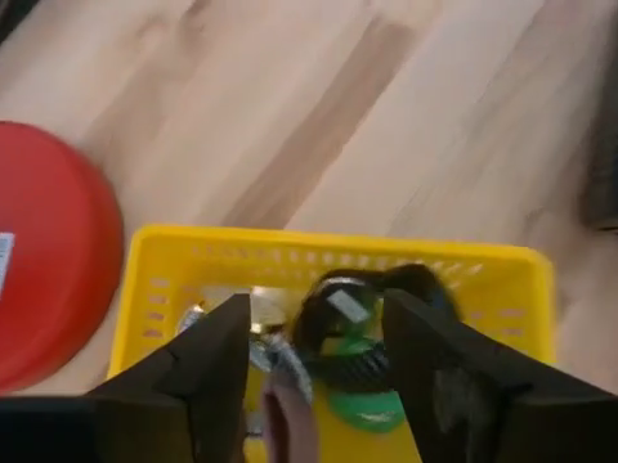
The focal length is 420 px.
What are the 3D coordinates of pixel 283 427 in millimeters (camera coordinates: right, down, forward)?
(-9, 71, 150)

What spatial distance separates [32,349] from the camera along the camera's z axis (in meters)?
0.18

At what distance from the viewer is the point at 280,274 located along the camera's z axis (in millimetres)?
175

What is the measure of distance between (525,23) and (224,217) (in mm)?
194

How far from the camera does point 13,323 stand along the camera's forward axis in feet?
0.61

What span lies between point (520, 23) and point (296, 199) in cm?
15.6

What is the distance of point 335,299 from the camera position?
0.482 feet

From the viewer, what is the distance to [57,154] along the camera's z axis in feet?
0.68

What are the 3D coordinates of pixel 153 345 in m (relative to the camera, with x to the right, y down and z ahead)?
(-0.063, 0.046, 0.166)

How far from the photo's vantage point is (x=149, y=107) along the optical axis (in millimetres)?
238

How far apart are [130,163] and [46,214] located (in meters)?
0.05

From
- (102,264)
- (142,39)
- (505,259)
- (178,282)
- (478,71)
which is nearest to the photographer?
(505,259)

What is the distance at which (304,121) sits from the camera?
22.9 centimetres

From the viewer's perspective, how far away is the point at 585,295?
0.650 ft

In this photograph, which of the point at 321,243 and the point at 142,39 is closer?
the point at 321,243

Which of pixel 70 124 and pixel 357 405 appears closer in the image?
pixel 357 405
